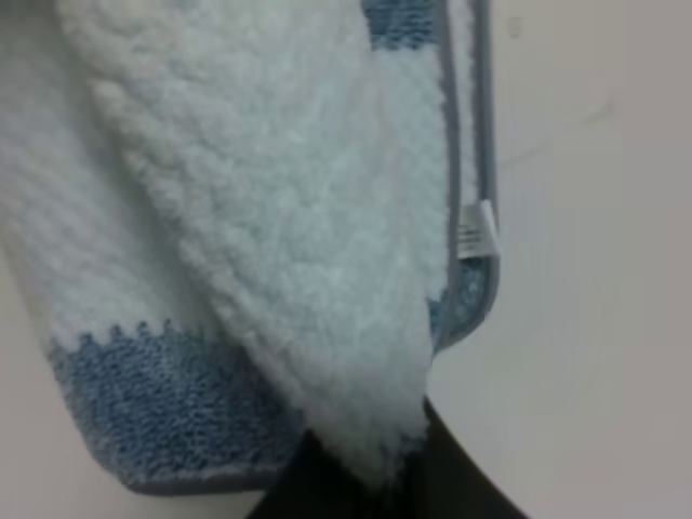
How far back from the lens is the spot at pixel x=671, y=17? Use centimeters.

27.5 centimeters.

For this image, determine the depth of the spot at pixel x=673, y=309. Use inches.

12.3 inches.

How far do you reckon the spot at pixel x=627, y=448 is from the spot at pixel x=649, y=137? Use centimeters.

14.9 centimeters.

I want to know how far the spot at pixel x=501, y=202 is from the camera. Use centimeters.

27.0 centimeters.

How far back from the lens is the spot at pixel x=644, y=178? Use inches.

11.4 inches.

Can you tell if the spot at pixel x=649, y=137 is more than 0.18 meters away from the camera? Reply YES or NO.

YES.

